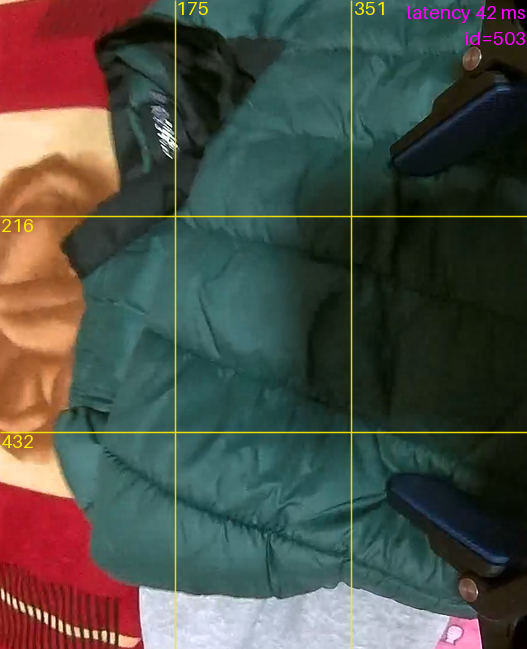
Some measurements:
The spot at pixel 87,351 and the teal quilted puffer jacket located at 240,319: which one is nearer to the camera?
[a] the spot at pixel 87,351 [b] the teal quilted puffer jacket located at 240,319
[b] the teal quilted puffer jacket located at 240,319
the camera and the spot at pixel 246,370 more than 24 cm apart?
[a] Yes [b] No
[b] No
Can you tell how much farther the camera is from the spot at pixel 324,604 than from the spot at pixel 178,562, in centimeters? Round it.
3 cm.
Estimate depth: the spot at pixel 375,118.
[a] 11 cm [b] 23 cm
[a] 11 cm
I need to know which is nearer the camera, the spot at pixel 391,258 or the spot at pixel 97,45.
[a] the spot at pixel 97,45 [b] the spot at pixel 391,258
[b] the spot at pixel 391,258
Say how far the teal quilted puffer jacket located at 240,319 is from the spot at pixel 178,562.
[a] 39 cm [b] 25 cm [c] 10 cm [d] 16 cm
[c] 10 cm
